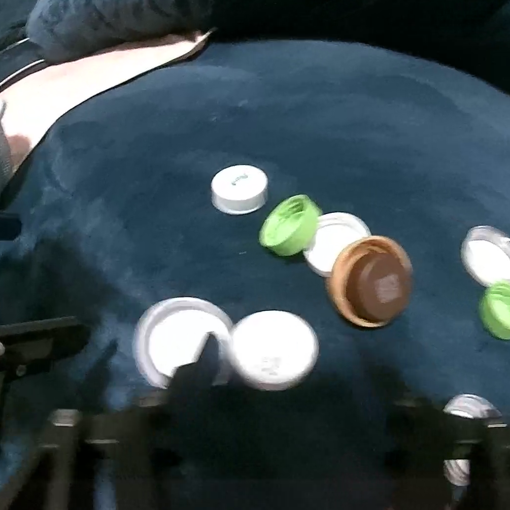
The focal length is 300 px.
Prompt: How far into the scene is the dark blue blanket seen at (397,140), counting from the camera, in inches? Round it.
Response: 8 in

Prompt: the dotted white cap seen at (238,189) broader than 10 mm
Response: Yes

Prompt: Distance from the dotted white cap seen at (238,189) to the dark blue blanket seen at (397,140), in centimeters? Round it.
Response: 14 cm

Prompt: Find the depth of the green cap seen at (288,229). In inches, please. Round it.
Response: 6 in

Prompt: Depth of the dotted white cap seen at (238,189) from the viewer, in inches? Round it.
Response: 6 in

